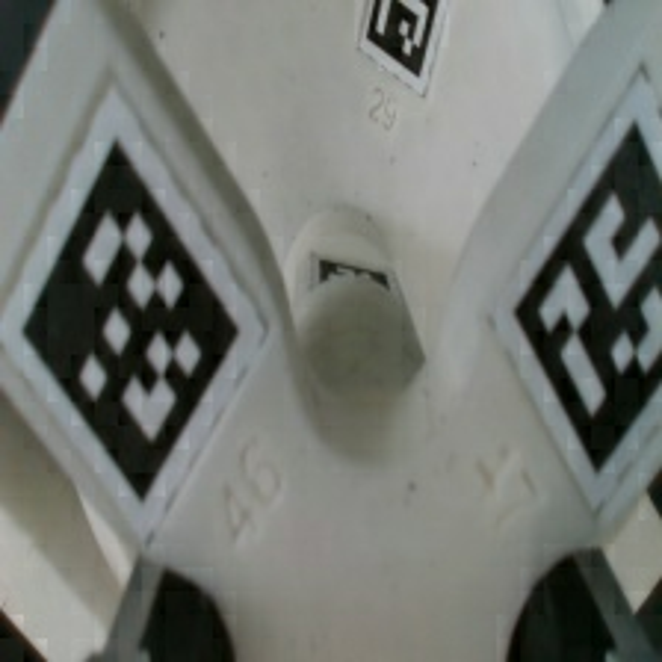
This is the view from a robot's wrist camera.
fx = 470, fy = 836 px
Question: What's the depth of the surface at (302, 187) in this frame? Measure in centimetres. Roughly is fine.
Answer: About 16 cm

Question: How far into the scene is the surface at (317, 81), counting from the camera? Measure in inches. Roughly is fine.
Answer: About 6 in

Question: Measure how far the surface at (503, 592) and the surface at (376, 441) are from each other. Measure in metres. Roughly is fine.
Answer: About 0.02 m

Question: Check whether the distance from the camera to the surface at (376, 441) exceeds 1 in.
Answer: Yes

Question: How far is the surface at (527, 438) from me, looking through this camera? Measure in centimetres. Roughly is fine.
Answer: About 6 cm

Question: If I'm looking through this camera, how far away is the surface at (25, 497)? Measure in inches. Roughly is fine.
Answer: About 6 in

